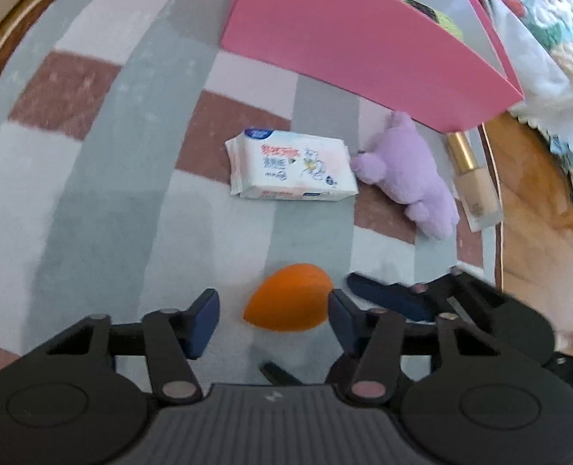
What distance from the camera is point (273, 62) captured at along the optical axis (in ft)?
0.782

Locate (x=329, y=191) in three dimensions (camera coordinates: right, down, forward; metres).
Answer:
(0.028, -0.027, 0.209)

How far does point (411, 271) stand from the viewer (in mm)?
252

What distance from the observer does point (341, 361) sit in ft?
0.670

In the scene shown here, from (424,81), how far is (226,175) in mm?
191

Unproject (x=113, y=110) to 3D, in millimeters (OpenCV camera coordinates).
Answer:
(-111, -79, 178)

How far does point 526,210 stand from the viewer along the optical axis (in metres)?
0.411

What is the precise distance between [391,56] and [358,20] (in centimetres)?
4.6

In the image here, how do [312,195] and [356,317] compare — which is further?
[312,195]

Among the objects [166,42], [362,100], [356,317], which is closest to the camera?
[356,317]

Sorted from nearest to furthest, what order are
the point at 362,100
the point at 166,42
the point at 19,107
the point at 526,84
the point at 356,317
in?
1. the point at 356,317
2. the point at 19,107
3. the point at 166,42
4. the point at 362,100
5. the point at 526,84

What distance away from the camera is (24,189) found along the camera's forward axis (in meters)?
0.143

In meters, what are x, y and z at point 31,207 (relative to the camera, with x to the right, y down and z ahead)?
(-0.146, -0.013, 0.143)

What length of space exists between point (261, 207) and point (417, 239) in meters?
0.142

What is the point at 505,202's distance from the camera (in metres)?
0.376

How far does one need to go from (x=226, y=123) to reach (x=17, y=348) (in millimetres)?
196

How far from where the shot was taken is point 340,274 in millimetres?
221

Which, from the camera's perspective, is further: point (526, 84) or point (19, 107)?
point (526, 84)

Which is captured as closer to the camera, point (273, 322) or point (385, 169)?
point (273, 322)

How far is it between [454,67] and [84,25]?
302 millimetres

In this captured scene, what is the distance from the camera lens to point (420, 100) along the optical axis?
0.886ft

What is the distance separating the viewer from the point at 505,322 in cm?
13.5

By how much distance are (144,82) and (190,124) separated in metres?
0.048
